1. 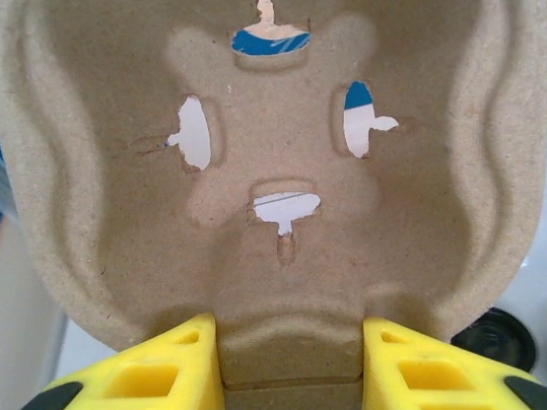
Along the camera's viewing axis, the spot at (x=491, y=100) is 0.073 metres out.
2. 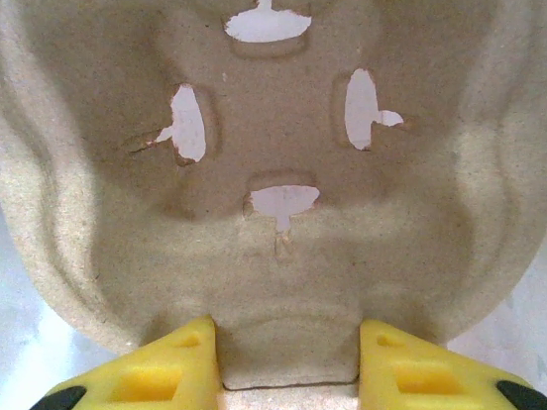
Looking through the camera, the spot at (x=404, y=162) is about 0.096 metres away.
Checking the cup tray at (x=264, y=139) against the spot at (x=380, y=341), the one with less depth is the spot at (x=380, y=341).
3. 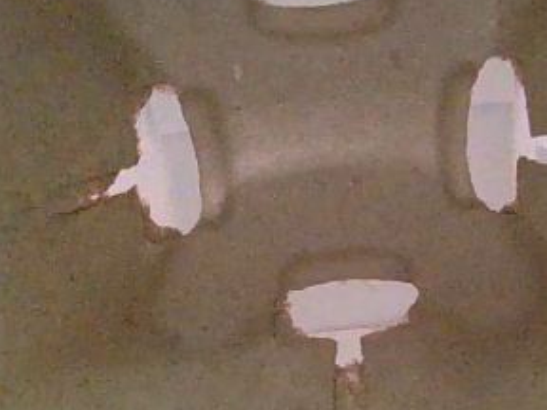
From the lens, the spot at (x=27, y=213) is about 0.096 metres away.
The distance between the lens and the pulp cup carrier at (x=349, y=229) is 0.120 metres.
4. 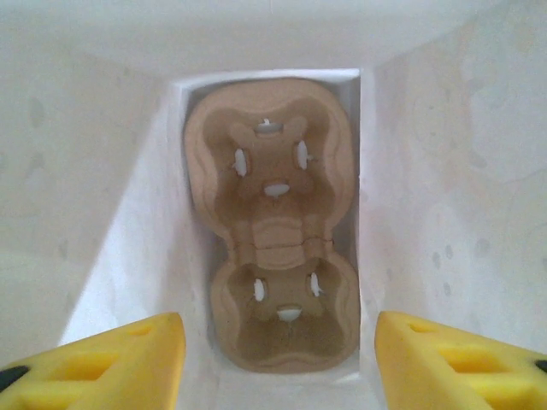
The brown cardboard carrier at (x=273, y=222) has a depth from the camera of 0.229 metres.
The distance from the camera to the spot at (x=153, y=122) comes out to 0.166 metres.
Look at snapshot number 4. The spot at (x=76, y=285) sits 0.104 metres from the camera.
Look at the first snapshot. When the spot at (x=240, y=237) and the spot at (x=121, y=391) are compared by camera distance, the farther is the spot at (x=240, y=237).
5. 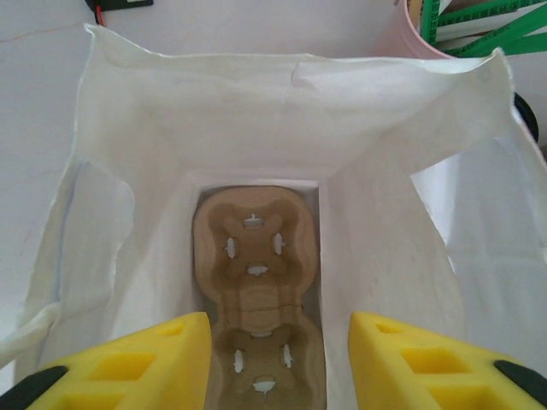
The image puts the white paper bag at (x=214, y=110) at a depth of 0.134 metres.
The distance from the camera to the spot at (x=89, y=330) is 0.106 metres.
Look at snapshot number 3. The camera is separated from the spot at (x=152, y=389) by 0.103 metres.
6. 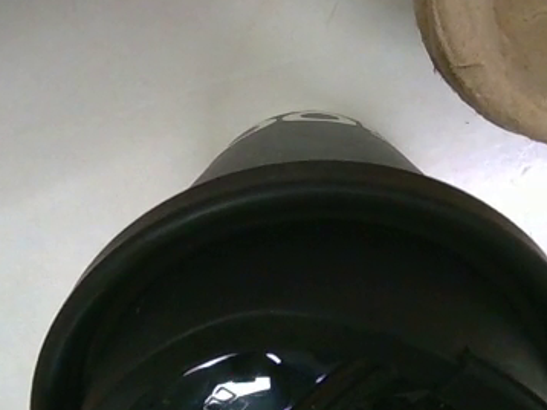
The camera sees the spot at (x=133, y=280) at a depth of 0.082 metres.
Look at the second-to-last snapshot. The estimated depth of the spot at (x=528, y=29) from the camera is 0.210 metres.
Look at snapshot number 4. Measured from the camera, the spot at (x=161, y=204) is 0.184 metres away.
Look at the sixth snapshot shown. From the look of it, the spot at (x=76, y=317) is 0.083 metres from the camera.
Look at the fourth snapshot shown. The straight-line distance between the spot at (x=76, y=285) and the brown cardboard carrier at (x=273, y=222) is 0.140 metres.
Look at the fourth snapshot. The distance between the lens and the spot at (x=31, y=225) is 0.081 metres.
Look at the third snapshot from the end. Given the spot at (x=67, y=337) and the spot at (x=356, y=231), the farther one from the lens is the spot at (x=356, y=231).
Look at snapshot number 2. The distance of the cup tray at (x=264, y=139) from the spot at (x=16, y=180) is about 0.057 metres.
